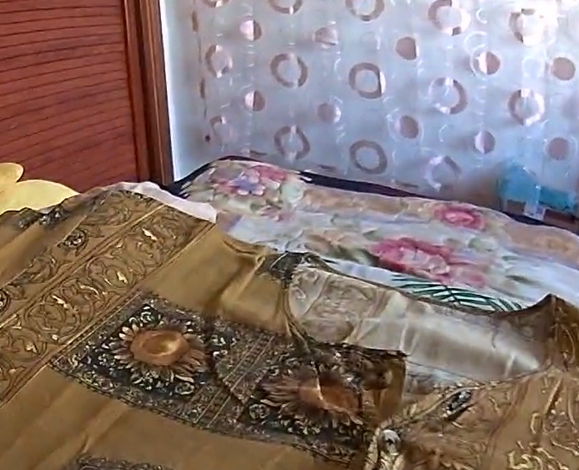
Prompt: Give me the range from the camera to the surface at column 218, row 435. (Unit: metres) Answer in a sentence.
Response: The camera is 0.23 m from the surface at column 218, row 435.

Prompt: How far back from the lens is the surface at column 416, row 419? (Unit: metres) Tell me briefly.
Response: Somewhere near 0.22 m.

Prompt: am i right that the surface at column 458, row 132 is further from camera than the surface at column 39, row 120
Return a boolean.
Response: true

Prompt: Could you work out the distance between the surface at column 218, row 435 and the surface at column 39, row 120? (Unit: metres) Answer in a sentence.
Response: I'd say 1.01 m.

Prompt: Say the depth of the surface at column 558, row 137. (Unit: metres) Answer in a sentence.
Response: It's about 1.81 m away.

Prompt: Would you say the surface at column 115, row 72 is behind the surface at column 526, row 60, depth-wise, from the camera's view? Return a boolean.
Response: false

